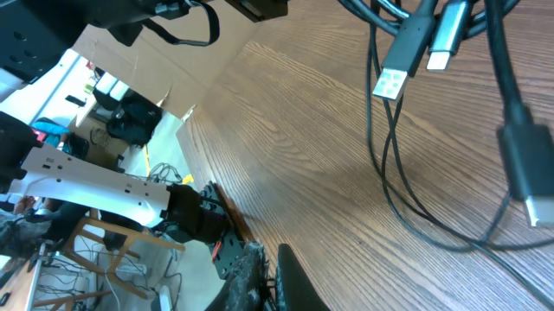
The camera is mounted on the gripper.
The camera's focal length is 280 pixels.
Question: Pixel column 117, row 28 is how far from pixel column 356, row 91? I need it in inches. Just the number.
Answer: 17.0

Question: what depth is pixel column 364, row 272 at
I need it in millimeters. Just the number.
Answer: 382

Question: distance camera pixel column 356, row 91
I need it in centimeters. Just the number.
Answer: 54.4

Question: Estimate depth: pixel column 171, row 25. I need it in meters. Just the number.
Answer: 0.856

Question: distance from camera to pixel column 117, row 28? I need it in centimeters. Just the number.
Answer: 21.9

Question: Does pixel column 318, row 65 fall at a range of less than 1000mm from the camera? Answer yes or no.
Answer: yes

